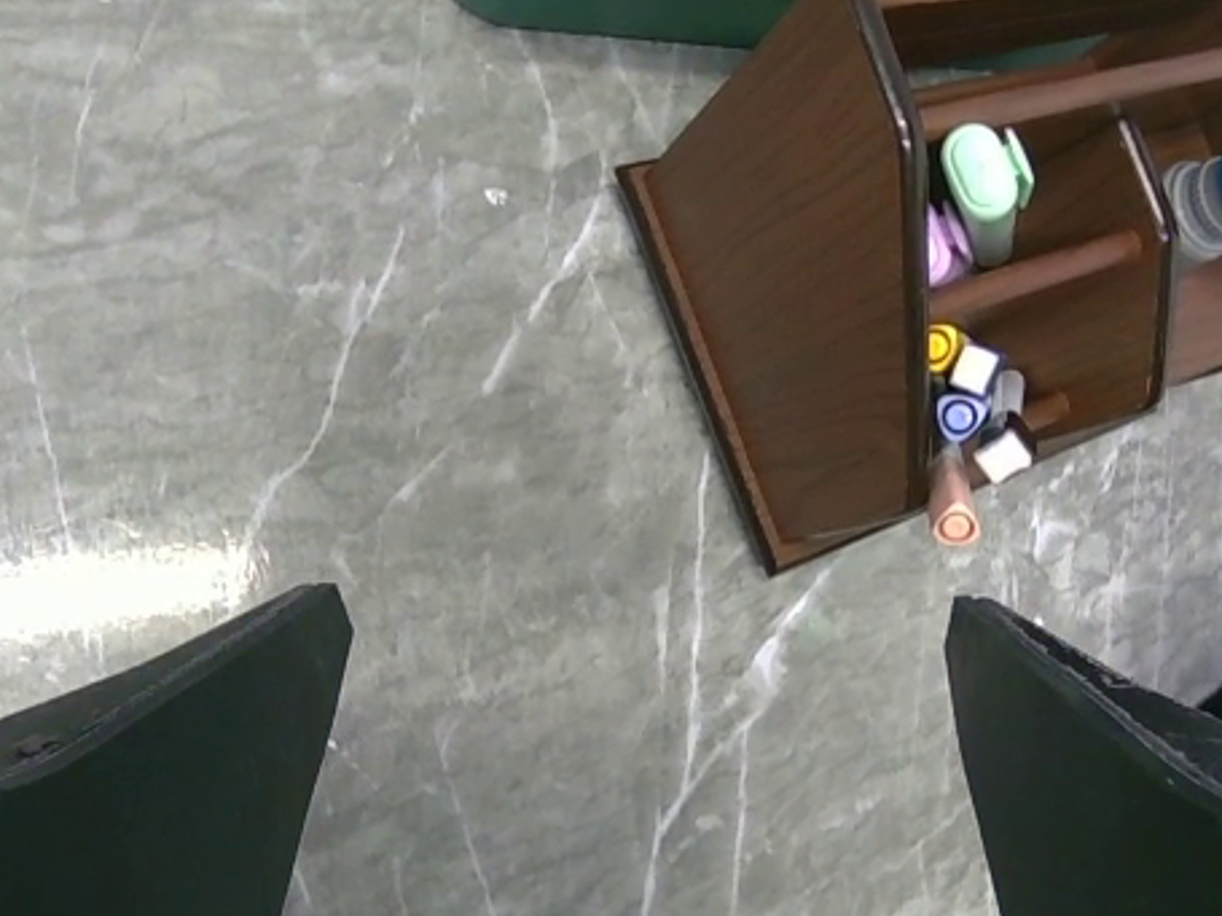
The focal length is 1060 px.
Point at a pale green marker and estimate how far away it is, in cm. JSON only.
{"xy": [992, 181], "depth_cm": 24.7}
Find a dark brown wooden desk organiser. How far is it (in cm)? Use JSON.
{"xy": [777, 216], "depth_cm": 29.2}
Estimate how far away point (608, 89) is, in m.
0.370
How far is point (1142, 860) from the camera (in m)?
0.086
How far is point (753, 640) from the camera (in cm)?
35.8
